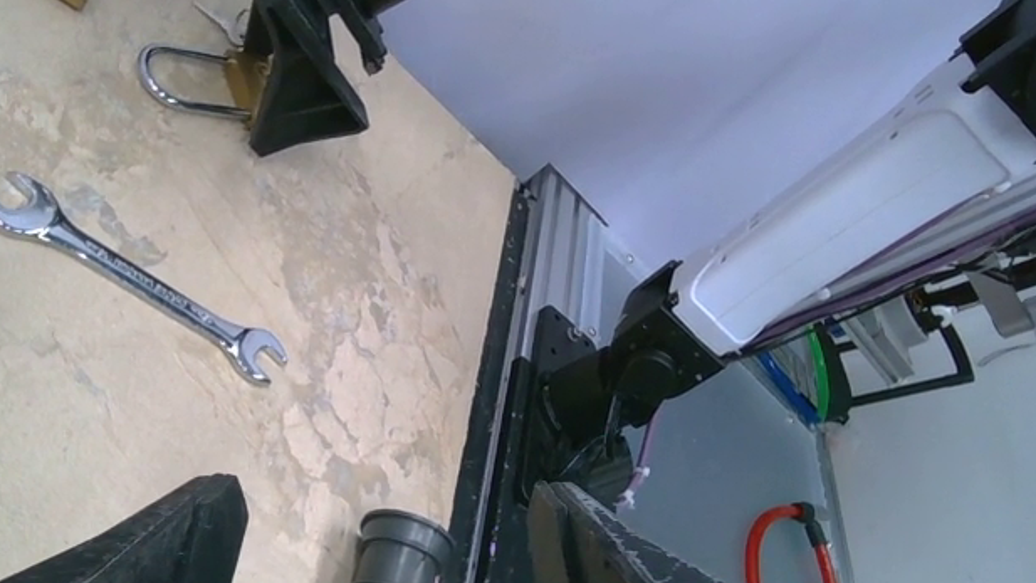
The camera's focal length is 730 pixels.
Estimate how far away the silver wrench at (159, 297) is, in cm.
36.2
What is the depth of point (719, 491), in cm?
73.6
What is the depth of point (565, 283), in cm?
69.1
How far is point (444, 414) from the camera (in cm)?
51.0
